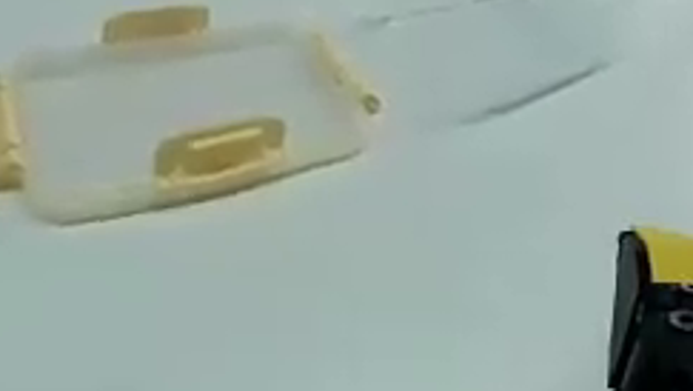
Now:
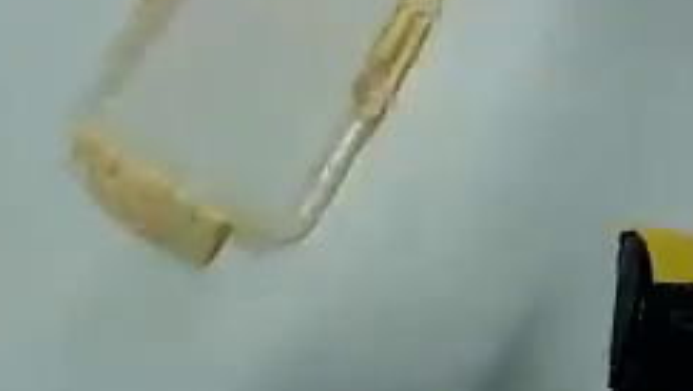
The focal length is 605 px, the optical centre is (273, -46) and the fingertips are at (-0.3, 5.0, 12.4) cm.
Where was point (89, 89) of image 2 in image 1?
[27, 63]
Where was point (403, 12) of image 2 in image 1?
[235, 133]
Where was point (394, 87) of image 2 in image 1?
[209, 193]
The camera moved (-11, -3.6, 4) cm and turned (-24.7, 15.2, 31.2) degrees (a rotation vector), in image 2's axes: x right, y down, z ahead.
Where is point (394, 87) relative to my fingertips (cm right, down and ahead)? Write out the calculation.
Match in image 1: (209, 193)
Lens distortion: significant, but it mostly cancels in the depth
Corrected for the turn = (209, 193) rotated by (24.7, -15.2, -31.2) degrees = (119, -24)
Parallax in x = 119 - 394 = -275 px
Pixels from centre = 119 - 273 = -154 px
Depth = (focal length × move right - pixels from centre × move ahead) / parallax = (605 × (-11) - (-154) × 4) / (-275) = (-6655 - (-616)) / (-275) = -6039 / (-275) = 22.0 cm
Right of the camera ≈ 4.6 cm
Down from the camera ≈ 5.0 cm
From the fingertips = (right, down, depth) - fingertips = (4.6, 5.0, 22.0) - (-0.3, 5.0, 12.4) = (4.9, 0.0, 9.6) cm
Is that point where the fingertips would close? no
